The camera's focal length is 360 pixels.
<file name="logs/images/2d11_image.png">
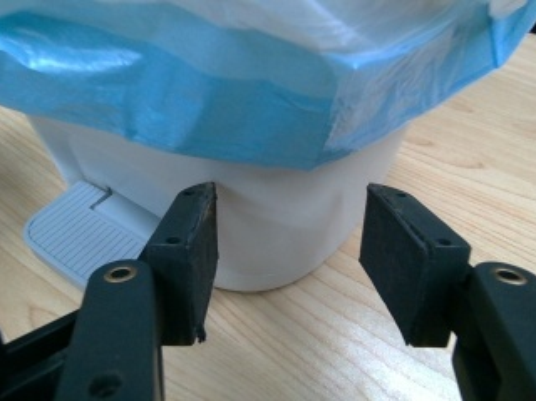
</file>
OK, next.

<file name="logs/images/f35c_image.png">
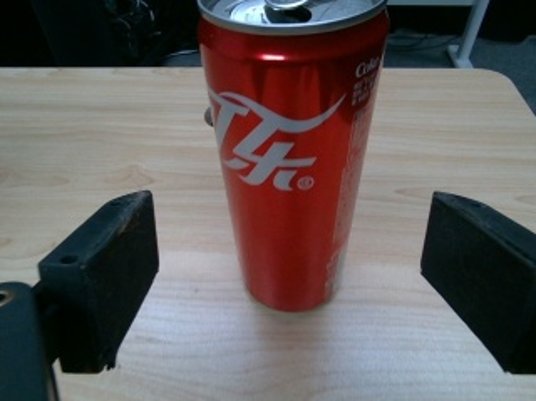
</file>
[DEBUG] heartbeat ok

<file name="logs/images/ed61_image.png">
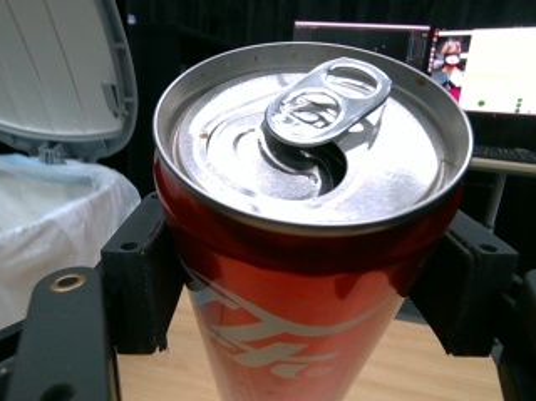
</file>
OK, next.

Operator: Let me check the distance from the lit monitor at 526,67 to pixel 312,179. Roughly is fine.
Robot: The estimated distance from pixel 312,179 to the lit monitor at 526,67 is 1.86 m.
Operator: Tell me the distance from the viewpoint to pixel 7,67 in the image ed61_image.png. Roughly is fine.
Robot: The z-distance from the camera to pixel 7,67 in the image ed61_image.png is 0.29 m.
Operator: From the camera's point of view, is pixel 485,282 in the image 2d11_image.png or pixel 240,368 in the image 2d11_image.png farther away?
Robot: Of pixel 240,368 in the image 2d11_image.png and pixel 485,282 in the image 2d11_image.png, the one sitting further away is pixel 240,368 in the image 2d11_image.png.
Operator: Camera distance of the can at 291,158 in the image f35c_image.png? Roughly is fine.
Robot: The picture puts the can at 291,158 in the image f35c_image.png at a depth of 0.11 m.
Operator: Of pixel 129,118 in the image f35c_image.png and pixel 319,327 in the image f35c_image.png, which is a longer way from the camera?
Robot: Between pixel 319,327 in the image f35c_image.png and pixel 129,118 in the image f35c_image.png, the one that lies farther from the camera is pixel 129,118 in the image f35c_image.png.
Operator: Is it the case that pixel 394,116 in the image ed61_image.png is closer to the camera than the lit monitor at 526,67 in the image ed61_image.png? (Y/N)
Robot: Y
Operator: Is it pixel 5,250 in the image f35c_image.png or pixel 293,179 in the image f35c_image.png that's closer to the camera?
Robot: Of pixel 5,250 in the image f35c_image.png and pixel 293,179 in the image f35c_image.png, the camera is closer to pixel 293,179 in the image f35c_image.png.
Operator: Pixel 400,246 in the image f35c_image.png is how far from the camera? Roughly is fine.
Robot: Pixel 400,246 in the image f35c_image.png has a depth from the camera of 0.22 m.
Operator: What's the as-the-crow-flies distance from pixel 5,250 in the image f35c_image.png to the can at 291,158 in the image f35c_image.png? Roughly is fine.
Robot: The direct distance between pixel 5,250 in the image f35c_image.png and the can at 291,158 in the image f35c_image.png works out to 0.21 m.
